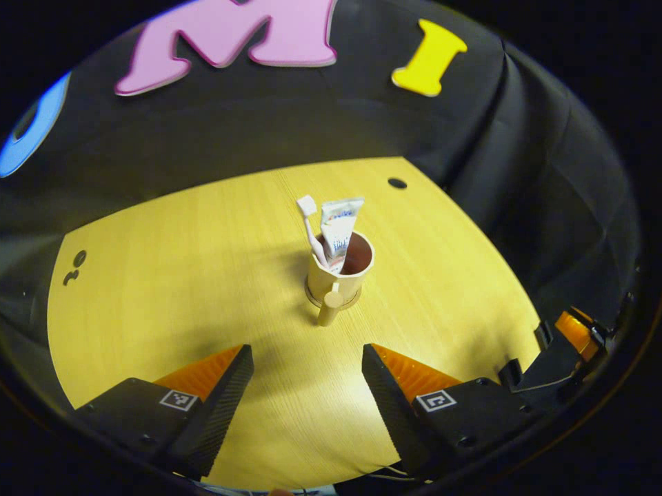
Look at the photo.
The spot at pixel x=160, y=172 is at a depth of 34.5 cm.
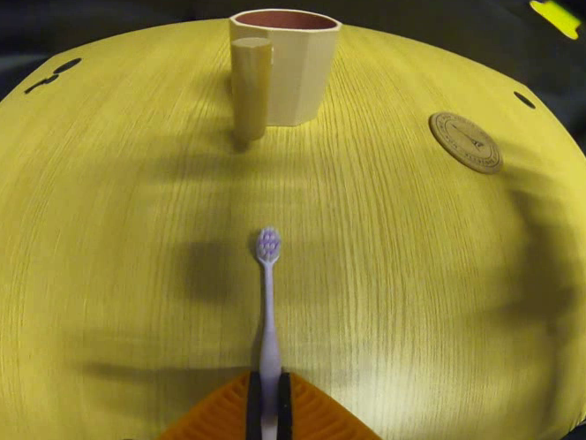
The spot at pixel x=97, y=305 is at a depth of 12.9 cm.
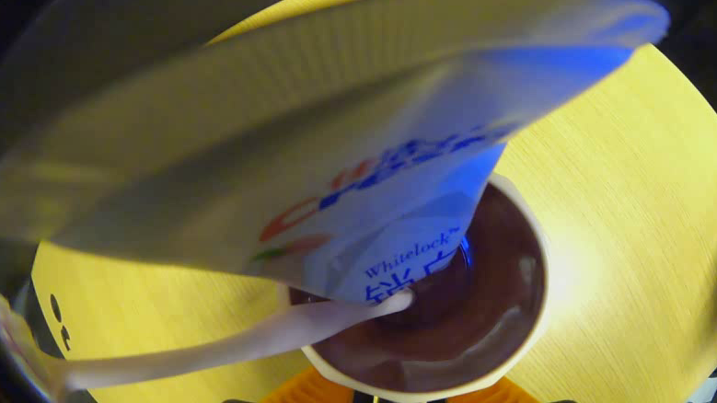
The spot at pixel x=576, y=273 is at a depth of 17.9 cm.
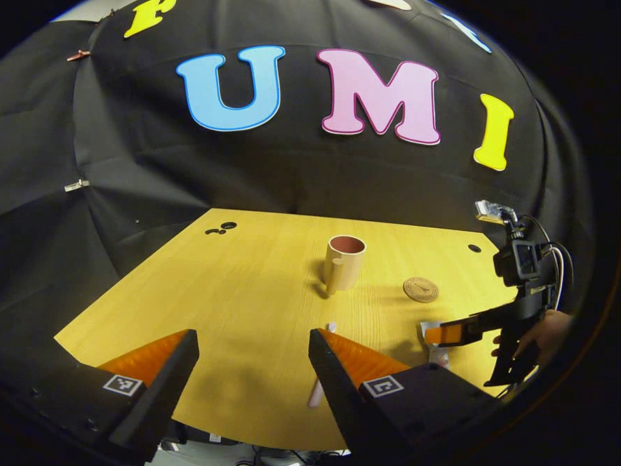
The spot at pixel x=204, y=356 is at a depth of 26.1 cm.
